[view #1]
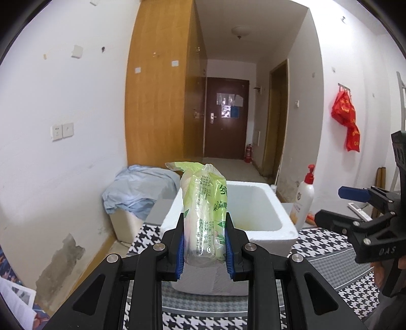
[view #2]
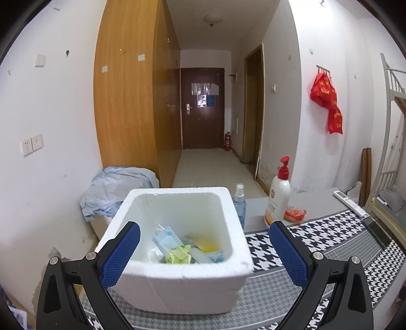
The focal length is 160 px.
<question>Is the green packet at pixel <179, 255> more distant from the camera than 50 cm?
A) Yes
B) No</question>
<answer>B) No</answer>
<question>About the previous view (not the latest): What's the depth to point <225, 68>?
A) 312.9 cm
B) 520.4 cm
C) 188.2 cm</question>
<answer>A) 312.9 cm</answer>
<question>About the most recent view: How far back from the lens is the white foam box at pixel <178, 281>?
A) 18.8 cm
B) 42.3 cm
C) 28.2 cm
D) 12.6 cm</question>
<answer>D) 12.6 cm</answer>
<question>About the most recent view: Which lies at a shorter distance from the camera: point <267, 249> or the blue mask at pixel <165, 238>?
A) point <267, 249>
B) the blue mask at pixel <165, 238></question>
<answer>B) the blue mask at pixel <165, 238></answer>
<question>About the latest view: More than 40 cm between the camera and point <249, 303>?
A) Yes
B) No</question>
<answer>B) No</answer>
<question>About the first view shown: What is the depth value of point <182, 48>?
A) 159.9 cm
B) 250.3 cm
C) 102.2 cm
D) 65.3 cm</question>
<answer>C) 102.2 cm</answer>
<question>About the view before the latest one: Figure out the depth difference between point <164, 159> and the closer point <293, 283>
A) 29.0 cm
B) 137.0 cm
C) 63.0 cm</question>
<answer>B) 137.0 cm</answer>
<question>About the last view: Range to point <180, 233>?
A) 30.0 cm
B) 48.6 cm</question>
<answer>A) 30.0 cm</answer>
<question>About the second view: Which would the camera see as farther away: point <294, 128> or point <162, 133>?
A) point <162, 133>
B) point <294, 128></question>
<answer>A) point <162, 133></answer>
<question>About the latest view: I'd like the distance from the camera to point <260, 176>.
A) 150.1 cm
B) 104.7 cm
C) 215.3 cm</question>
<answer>C) 215.3 cm</answer>
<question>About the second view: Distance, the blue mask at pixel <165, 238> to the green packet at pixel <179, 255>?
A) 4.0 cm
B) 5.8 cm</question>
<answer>A) 4.0 cm</answer>
